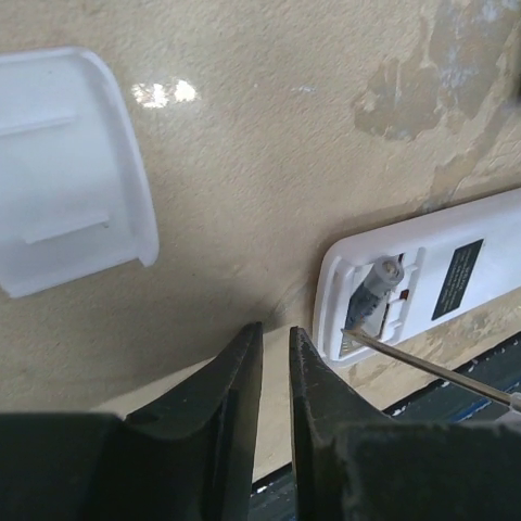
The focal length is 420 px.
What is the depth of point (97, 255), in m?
0.100
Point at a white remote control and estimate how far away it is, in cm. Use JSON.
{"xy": [486, 255], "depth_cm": 17.3}
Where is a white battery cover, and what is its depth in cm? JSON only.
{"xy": [47, 175], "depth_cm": 8.5}
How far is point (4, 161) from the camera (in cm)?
8.0
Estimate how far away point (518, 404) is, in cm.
9.7
